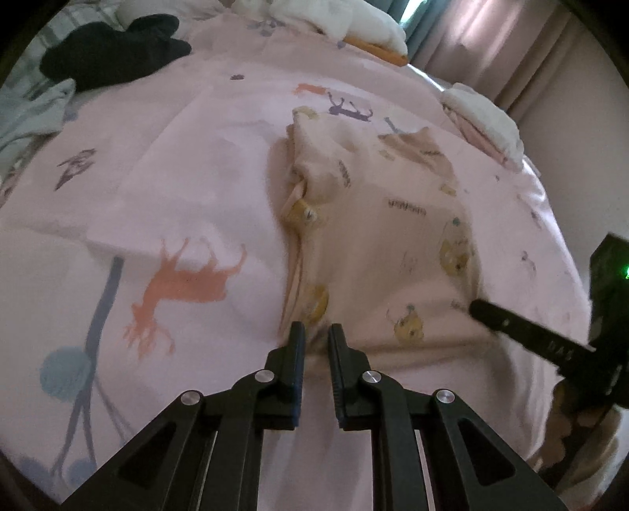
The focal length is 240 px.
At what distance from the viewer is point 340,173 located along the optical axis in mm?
155

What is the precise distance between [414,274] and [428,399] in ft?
0.307

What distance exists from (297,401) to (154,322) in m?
0.075

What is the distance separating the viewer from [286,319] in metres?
0.117

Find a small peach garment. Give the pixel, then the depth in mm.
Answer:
(385, 236), 146 mm

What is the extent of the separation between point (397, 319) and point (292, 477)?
0.326ft

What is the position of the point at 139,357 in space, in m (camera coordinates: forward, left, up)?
(0.083, 0.078, -0.039)

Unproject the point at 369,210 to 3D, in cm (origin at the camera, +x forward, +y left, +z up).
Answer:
(15.0, -3.6, 3.8)

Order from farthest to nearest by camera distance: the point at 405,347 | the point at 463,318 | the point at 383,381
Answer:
the point at 463,318, the point at 405,347, the point at 383,381

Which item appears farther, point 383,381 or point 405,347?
point 405,347

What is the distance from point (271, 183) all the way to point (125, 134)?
0.530 feet

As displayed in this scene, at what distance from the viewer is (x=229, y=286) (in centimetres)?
11.6

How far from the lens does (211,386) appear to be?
3.51 inches

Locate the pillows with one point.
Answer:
(354, 20)

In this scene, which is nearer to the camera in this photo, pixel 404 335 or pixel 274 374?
pixel 274 374

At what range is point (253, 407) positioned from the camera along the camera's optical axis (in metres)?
0.062

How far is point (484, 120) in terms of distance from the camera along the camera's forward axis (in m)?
0.413

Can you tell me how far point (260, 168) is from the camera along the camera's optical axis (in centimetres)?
16.9

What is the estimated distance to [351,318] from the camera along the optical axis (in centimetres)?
12.3
